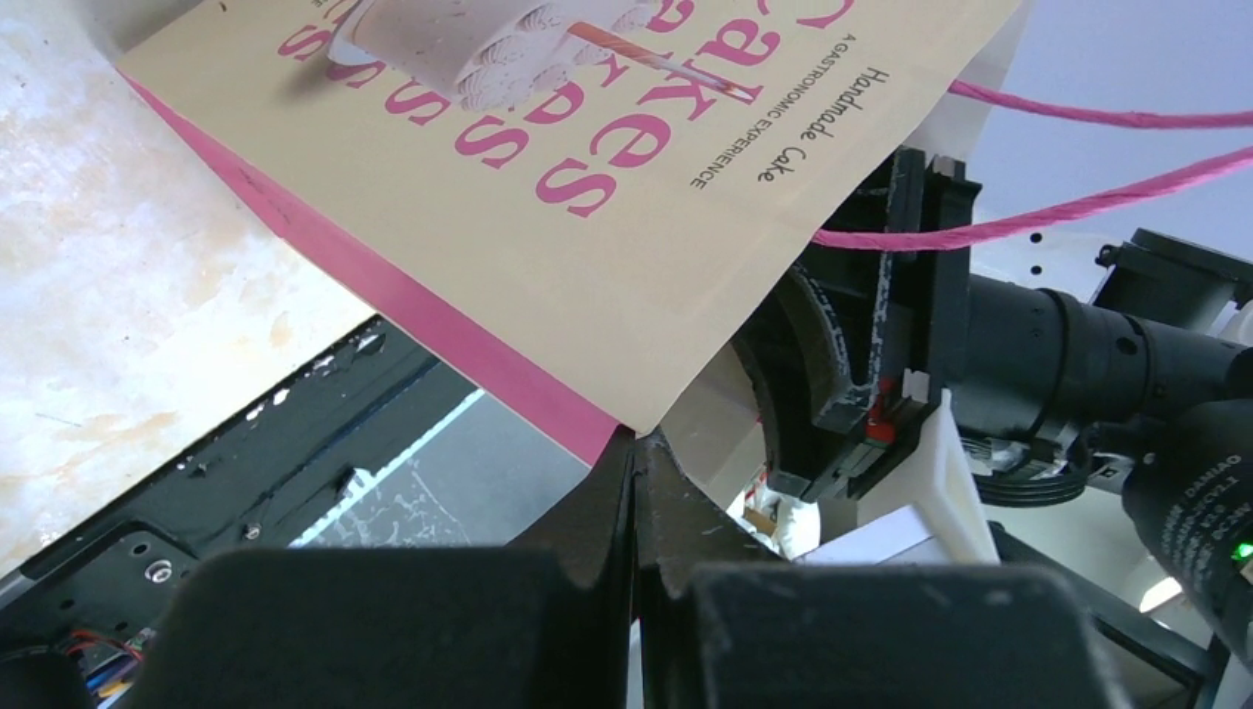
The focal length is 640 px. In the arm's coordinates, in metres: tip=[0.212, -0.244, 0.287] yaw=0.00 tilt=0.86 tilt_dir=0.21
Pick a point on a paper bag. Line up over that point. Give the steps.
Paper bag: at (568, 229)
Going straight down, the gripper lands at: (179, 134)
Offset right in the picture ≈ 0.020 m
Offset up in the picture ≈ 0.031 m, ignoring height (the point only appears below the landing spot because of the viewpoint)
Picture right, in the arm's axes = (cos(yaw), sin(yaw)) = (cos(0.00), sin(0.00)) = (1.000, 0.000)
Picture up, in the arm's axes = (-sin(yaw), cos(yaw)) = (0.000, 1.000)
Move = offset right × picture right + offset up × picture up = 0.020 × (1.000, 0.000) + 0.031 × (0.000, 1.000) = (0.020, 0.031) m
Target = tip + move = (0.212, -0.244) + (0.020, 0.031) = (0.232, -0.213) m
Length of the move = √(0.020² + 0.031²) = 0.037 m
Already lined up (within 0.02 m)? 0.037 ≥ 0.02, so no
